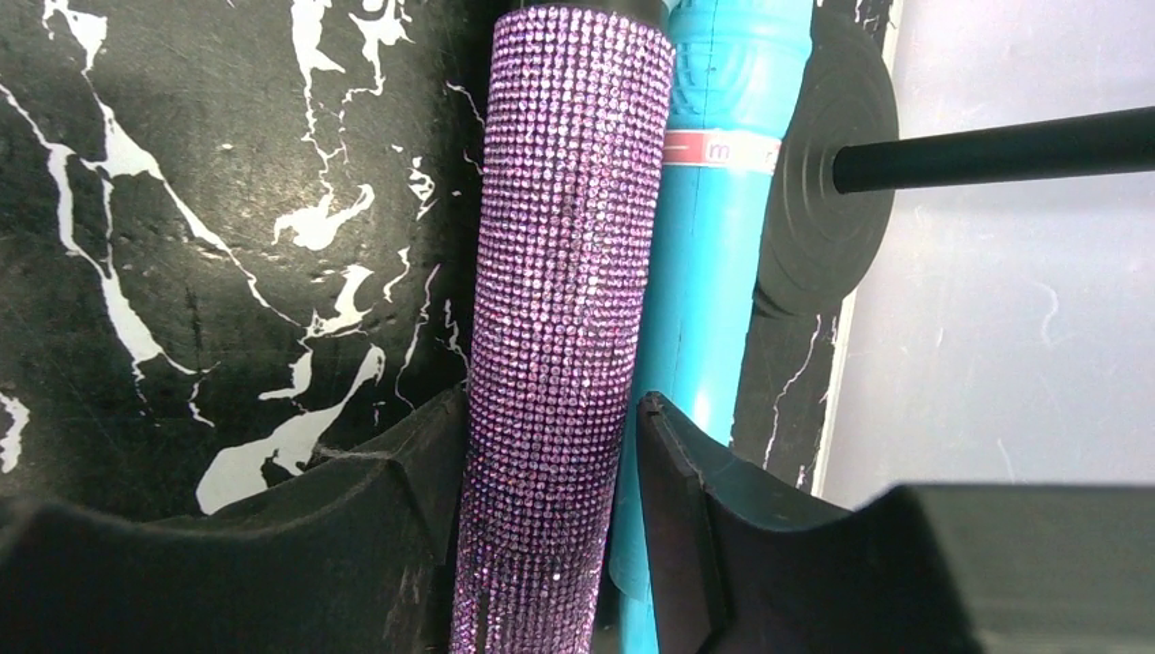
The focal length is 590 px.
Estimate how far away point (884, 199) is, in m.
0.24
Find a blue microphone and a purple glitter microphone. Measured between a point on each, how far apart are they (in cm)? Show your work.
Blue microphone: at (715, 245), depth ≈ 15.6 cm
Purple glitter microphone: at (565, 273), depth ≈ 12.4 cm
Offset across the image ≈ 4.0 cm
Depth offset = 15.6 − 12.4 = 3.2 cm
Straight-line distance = √(offset across the image² + depth offset²) = √(4.0² + 3.2²) = 5.1 cm
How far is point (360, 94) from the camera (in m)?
0.13
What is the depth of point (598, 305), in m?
0.13
